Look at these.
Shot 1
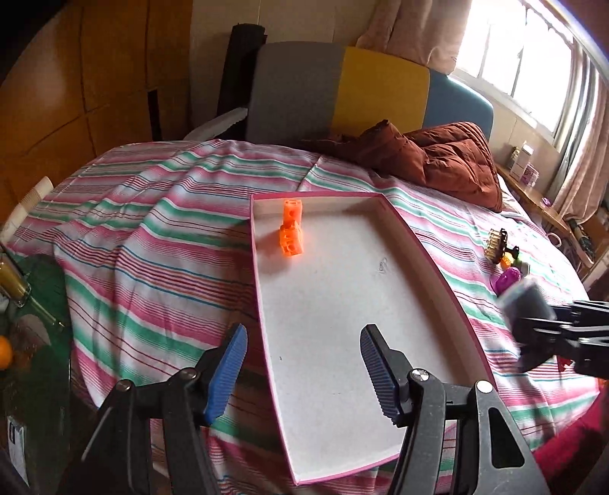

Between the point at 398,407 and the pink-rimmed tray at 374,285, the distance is 183 mm.
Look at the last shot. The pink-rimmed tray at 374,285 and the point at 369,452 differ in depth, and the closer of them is the point at 369,452.
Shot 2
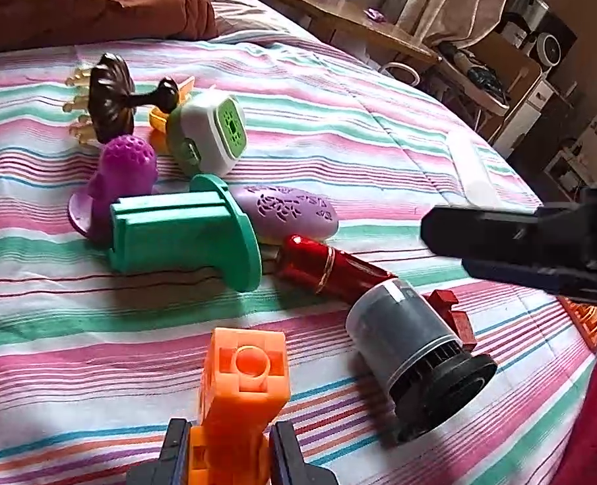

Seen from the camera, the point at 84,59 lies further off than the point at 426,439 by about 137 mm.
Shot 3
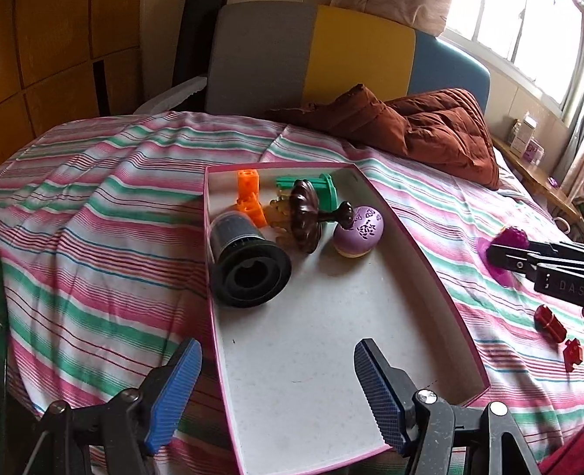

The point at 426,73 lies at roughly 784 mm from the camera.
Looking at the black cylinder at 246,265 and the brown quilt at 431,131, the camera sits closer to the black cylinder.
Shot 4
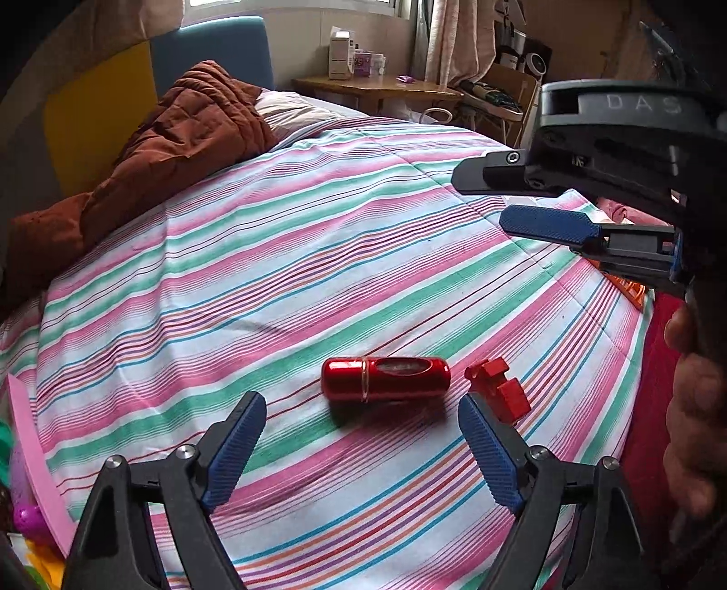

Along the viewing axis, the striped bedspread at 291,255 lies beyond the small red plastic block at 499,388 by 95 mm.
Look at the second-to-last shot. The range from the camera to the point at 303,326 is 194 mm.
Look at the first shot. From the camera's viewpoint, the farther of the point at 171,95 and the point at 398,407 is the point at 171,95.
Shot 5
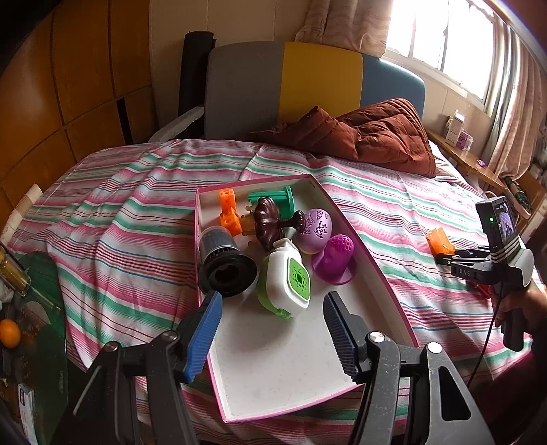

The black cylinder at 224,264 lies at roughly 187 mm from the camera.
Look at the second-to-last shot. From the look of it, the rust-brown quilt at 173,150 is 264 mm from the camera.
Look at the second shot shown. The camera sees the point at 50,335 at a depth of 139 mm.
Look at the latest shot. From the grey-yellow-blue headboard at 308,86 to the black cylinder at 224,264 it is 937 mm.
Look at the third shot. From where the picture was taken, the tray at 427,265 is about 222 mm away.
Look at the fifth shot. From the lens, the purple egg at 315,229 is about 246 mm away.
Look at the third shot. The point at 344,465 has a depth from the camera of 103 mm.
